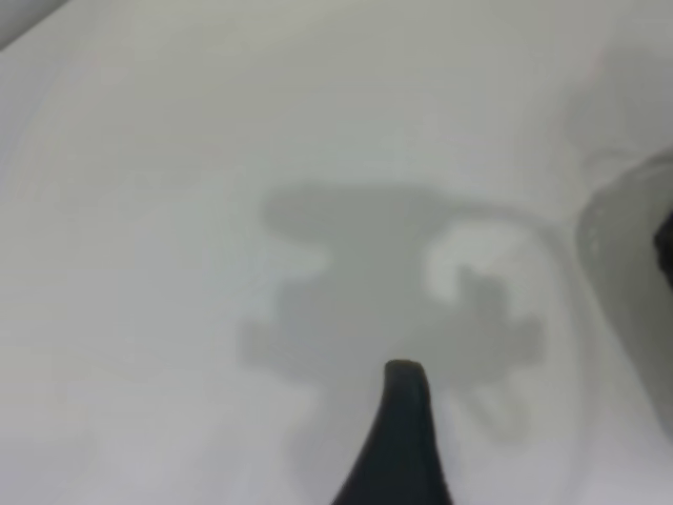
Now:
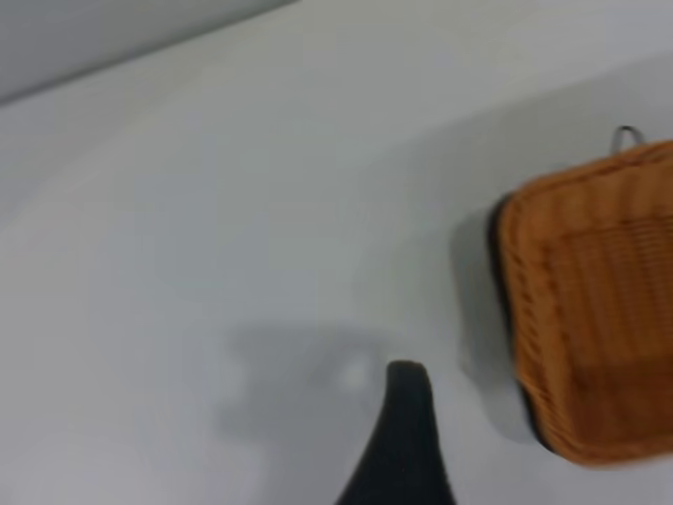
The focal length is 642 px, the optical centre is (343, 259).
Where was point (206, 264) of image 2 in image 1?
[181, 325]
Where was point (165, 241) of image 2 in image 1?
[107, 302]
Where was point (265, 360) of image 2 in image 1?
[312, 462]
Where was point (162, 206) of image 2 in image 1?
[87, 246]
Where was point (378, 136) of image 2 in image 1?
[407, 37]
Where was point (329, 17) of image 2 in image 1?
out of view
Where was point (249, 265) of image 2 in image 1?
[249, 311]
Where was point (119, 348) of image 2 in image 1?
[82, 491]
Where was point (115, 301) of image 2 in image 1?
[55, 417]
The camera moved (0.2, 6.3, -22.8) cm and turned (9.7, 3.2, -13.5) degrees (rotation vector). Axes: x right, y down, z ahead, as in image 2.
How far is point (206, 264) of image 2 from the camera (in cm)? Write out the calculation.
Match in image 1: (181, 325)
Lens distortion: small
Without the rotation = (181, 325) rotated by (-9.7, -3.2, 13.5) degrees = (113, 392)
Shift in y = 392 - 264 = 128 px
Pixels from centre = 392 - 259 = 133 px
Depth = (focal length * move down - pixels from centre * move ahead) / shift = (642 * 6.3 - 133 * (-22.8)) / 128 = (4044.6 - (-3032.4)) / 128 = 7077 / 128 = 55.3 cm
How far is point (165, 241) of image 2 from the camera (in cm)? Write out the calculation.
Match in image 1: (107, 302)
Lens distortion: small
Without the rotation = (107, 302) rotated by (-9.7, -3.2, 13.5) degrees = (44, 351)
Shift in x = 44 - 165 = -121 px
Pixels from centre = 44 - 343 = -299 px
Depth = (focal length * move right - pixels from centre * move ahead) / shift = (642 * 0.2 - (-299) * (-22.8)) / (-121) = (128.4 - 6817.2) / (-121) = -6688.8 / (-121) = 55.3 cm
